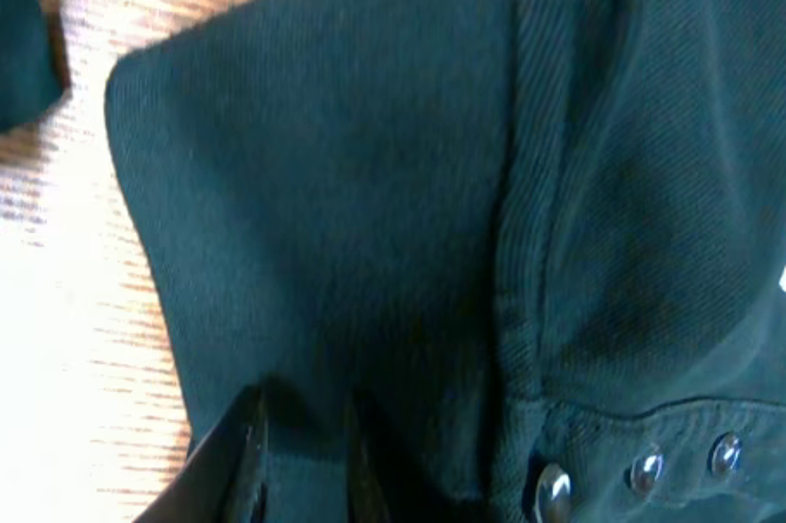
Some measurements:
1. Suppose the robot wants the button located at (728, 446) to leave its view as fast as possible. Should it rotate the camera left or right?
Left
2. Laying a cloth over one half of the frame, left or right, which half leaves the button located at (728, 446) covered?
Right
